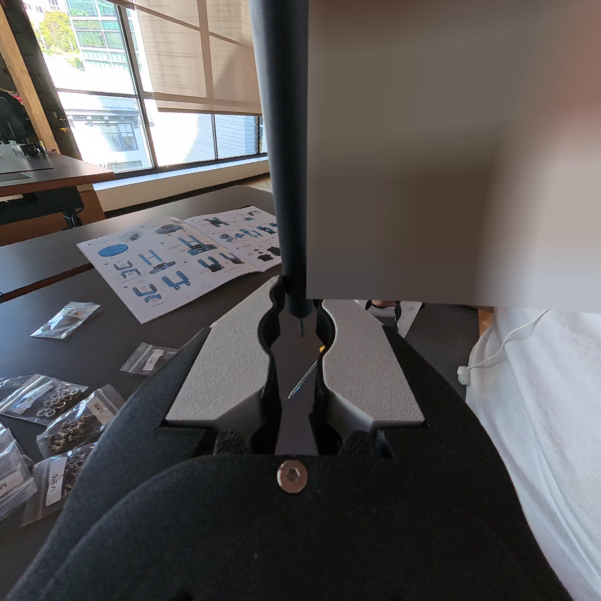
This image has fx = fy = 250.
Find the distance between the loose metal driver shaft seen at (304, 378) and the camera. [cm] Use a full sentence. Looking through the camera, the loose metal driver shaft seen at (304, 378) is about 28.2 centimeters away.
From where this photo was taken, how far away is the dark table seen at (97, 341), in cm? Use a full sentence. Relative to the camera, the dark table seen at (97, 341) sits at a depth of 29.8 centimeters.
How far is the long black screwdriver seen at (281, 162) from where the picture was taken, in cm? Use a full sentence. The long black screwdriver seen at (281, 162) appears at a camera distance of 8.5 centimeters.
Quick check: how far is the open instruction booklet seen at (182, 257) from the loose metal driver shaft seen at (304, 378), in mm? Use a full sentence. Between the open instruction booklet seen at (182, 257) and the loose metal driver shaft seen at (304, 378), the distance is 316 millimeters.
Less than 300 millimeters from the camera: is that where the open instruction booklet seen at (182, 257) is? No.
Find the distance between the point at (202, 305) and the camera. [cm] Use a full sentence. The point at (202, 305) appears at a camera distance of 36.7 centimeters.
